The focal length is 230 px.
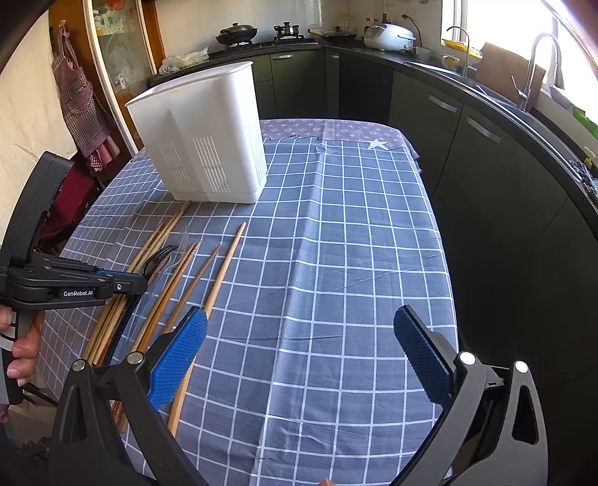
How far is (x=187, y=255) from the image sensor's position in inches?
9.00

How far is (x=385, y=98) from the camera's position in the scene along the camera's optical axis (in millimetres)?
834

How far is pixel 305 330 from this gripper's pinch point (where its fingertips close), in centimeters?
5.8

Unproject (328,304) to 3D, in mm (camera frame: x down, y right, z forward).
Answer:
(48, 27, 190)

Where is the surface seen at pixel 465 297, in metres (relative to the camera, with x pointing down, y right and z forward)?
(0.181, 0.603, 0.652)

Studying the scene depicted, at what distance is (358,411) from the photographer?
134mm

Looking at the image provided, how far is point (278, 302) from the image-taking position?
0.634ft

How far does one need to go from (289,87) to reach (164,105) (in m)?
1.64

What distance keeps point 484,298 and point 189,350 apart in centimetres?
81.0

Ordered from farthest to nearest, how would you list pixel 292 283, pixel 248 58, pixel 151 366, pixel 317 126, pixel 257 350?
pixel 248 58 > pixel 317 126 > pixel 292 283 > pixel 257 350 > pixel 151 366

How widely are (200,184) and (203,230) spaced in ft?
0.18

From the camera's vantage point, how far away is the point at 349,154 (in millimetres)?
322

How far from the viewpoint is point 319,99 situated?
1548 millimetres

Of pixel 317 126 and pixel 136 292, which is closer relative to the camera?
pixel 136 292

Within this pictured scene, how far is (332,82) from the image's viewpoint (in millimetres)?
1303

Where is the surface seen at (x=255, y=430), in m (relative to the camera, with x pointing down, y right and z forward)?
(0.137, -0.031, 0.130)

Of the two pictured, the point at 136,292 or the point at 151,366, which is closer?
the point at 151,366

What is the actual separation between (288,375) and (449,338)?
14.1 centimetres

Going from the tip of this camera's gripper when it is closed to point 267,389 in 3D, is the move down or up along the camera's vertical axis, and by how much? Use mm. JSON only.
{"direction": "down", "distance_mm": 72}

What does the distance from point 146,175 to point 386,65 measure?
3.235ft

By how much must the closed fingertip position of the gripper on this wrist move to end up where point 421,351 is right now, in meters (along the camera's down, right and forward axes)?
(0.006, 0.050, -0.052)

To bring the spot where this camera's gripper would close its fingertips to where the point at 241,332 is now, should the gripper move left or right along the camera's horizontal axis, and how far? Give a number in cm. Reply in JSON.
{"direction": "left", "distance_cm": 4.7}

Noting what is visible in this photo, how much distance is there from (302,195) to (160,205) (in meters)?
0.21

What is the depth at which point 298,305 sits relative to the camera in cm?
19.1

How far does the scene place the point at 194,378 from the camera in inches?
6.11

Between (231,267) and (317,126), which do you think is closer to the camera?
(231,267)

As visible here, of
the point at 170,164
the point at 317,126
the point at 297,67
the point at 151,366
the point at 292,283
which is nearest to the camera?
the point at 151,366
